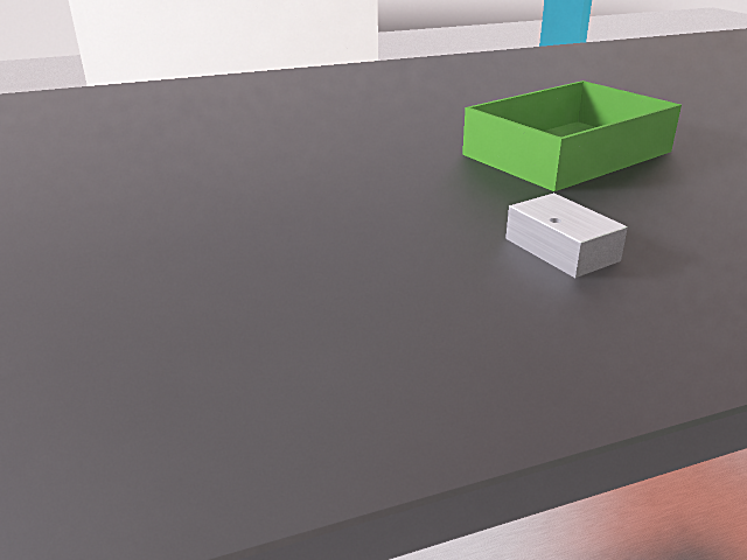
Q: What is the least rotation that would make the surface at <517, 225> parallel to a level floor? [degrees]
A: 90
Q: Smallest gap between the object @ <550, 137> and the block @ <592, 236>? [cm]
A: 6.3
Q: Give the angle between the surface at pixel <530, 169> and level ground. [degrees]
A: 90
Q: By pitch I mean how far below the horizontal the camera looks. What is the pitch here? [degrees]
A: 30
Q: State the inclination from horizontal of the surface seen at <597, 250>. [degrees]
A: 90
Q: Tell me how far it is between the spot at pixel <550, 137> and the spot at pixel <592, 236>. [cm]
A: 13.8
